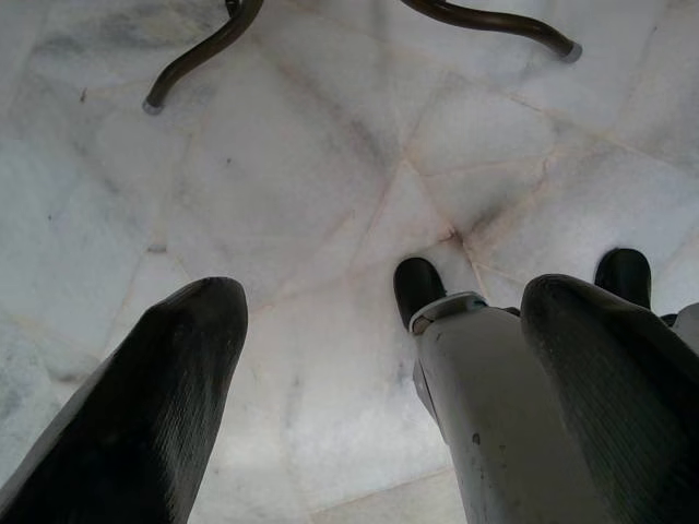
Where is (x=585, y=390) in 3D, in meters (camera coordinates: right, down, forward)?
(0.042, 0.023, 0.079)

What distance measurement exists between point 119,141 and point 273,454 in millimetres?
552

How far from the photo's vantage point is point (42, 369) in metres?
0.72

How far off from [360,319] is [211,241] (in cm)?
26.0

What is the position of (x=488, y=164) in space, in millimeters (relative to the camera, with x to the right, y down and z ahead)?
(200, -143, 648)

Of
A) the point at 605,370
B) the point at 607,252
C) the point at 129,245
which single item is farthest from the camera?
the point at 129,245

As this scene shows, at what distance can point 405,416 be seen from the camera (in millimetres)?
657

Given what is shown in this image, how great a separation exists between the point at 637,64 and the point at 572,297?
2.365ft

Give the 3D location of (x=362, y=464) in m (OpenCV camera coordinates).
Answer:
(0.015, 0.304, 0.664)

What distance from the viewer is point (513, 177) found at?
2.113 ft

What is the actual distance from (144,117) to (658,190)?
30.78 inches

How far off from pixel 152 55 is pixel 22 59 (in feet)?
0.76

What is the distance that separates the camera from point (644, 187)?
0.63 metres

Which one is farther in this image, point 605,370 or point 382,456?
point 382,456

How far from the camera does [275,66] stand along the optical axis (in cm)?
68.0

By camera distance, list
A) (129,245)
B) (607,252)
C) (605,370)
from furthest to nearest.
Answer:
(129,245)
(607,252)
(605,370)

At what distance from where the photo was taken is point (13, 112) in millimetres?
733

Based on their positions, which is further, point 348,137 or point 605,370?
point 348,137

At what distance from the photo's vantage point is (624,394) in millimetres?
67

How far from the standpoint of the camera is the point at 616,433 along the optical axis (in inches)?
2.76

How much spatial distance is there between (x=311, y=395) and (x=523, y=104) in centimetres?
53.4

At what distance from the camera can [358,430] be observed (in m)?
0.66
